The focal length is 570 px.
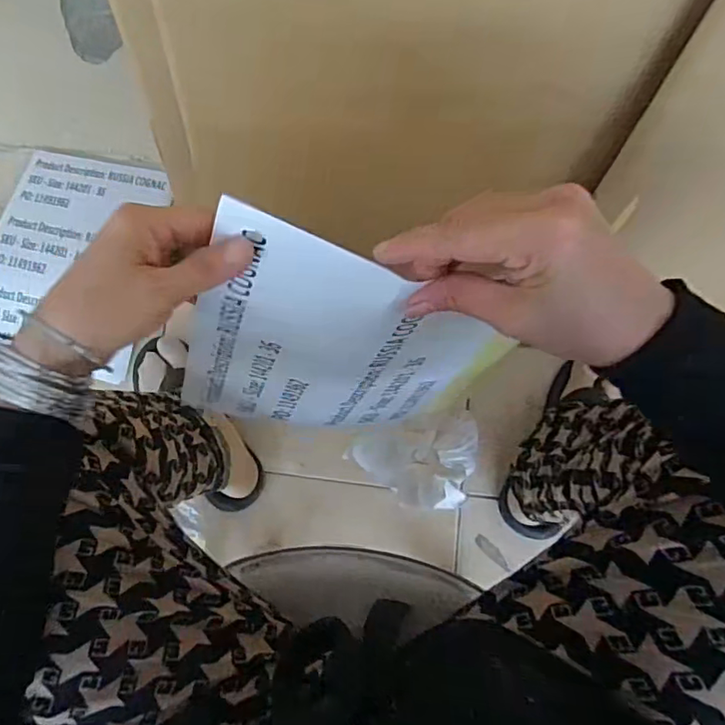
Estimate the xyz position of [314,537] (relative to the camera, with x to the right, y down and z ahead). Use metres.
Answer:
(-0.065, 0.216, 0.706)

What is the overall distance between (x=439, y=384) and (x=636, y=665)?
204mm

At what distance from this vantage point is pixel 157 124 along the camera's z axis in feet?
1.622

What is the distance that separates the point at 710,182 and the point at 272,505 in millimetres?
933

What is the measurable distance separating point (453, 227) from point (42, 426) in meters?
0.251

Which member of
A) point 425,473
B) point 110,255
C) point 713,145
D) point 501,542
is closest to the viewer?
point 110,255

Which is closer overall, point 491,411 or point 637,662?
point 637,662

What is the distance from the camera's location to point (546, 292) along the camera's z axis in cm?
25.3

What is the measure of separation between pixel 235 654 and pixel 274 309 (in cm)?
23.8

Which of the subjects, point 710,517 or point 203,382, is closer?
point 710,517

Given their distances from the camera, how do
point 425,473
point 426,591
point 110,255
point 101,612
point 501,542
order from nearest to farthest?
point 110,255 → point 101,612 → point 426,591 → point 425,473 → point 501,542

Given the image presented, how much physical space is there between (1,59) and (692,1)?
0.842 meters

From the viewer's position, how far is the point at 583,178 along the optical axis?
20.20 inches

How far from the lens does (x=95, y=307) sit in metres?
0.260

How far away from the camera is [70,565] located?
1.045 ft

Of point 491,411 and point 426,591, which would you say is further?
point 491,411

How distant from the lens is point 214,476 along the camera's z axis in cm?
57.3

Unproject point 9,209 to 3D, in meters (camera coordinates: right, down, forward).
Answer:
(-0.475, -0.204, 0.697)

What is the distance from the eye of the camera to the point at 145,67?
43.4 centimetres

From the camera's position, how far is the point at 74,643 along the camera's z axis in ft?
1.051

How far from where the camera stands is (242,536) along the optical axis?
2.278ft

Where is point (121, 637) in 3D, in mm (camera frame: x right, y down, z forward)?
(-150, 170, 338)

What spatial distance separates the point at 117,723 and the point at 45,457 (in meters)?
0.171
